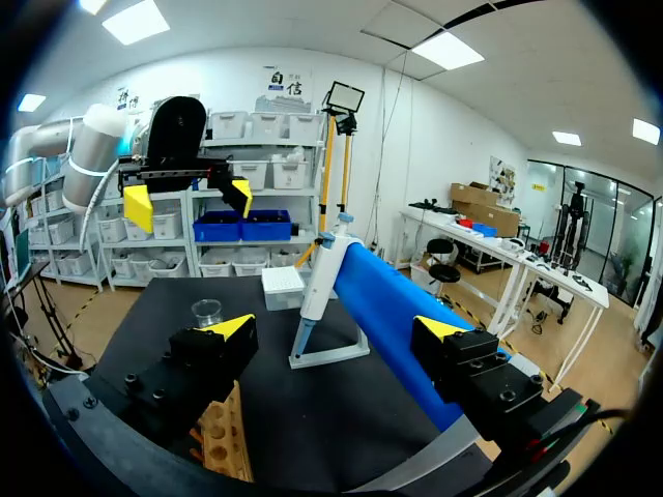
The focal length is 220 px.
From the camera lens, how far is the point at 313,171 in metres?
2.15

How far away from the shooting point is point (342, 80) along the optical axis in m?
2.02

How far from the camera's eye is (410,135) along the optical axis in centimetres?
250.0

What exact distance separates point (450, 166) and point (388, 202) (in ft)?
4.07

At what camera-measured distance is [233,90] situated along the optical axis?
1.70 meters

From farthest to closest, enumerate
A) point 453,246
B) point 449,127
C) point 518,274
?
point 449,127
point 453,246
point 518,274

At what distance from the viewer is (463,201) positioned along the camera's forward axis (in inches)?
107.18

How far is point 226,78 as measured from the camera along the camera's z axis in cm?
161.6

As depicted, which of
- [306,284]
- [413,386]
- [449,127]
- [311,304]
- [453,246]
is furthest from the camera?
[449,127]

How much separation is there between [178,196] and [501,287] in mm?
3715

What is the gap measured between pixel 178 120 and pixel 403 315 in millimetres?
288

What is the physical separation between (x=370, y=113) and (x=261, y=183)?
159.9 cm

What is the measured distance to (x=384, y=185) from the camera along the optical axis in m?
2.60

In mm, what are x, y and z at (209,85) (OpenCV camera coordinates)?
(-1340, -1662, 1582)

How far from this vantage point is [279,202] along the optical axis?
2.26 m

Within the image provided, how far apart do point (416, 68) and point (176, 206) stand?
127.88 inches

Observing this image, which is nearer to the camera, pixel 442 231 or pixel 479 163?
pixel 442 231

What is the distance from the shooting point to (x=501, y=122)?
9.059ft

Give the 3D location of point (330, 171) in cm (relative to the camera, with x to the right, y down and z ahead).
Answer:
(-5.5, -76.1, 227.9)

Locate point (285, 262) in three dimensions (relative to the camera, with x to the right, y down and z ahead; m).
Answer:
(-0.477, 0.194, 2.021)

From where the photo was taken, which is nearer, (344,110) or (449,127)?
(344,110)

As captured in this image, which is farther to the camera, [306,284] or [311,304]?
[306,284]

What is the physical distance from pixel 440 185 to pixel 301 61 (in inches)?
98.67
